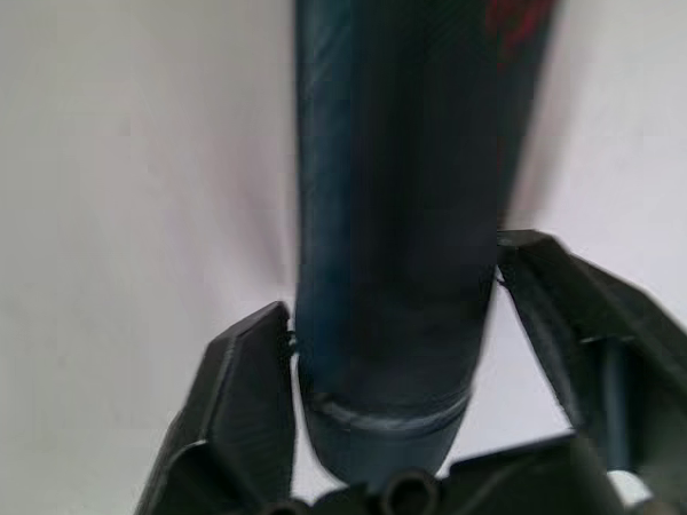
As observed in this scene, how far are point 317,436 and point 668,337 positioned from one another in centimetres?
6.9

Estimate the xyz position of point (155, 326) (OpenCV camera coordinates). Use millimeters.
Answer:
(-52, 19, 123)

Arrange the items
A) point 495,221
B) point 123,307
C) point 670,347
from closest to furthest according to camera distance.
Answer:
point 670,347 < point 495,221 < point 123,307

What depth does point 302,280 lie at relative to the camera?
3.66 inches

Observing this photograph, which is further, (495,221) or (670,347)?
(495,221)

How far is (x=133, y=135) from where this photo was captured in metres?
0.10

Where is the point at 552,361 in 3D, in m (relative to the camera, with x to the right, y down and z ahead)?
(0.035, 0.017, 0.074)

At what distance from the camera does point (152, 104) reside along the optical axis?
9.2 centimetres

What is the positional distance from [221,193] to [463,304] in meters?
0.06

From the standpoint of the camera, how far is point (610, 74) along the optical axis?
85 millimetres

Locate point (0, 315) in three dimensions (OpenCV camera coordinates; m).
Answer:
(-0.101, 0.017, 0.132)

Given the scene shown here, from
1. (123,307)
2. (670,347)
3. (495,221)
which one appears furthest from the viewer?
(123,307)

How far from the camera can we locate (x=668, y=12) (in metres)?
0.08

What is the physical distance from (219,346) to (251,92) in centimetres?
4.7

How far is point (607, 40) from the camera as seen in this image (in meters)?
0.08

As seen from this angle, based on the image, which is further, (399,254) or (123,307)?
(123,307)

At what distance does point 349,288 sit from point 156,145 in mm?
53

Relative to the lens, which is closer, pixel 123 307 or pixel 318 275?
pixel 318 275

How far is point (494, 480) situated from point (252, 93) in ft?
0.24

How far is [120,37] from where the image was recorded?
8.6 centimetres

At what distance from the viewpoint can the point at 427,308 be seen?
8.1 centimetres

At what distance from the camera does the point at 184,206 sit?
0.336 feet

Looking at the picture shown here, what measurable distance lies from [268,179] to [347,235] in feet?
0.08
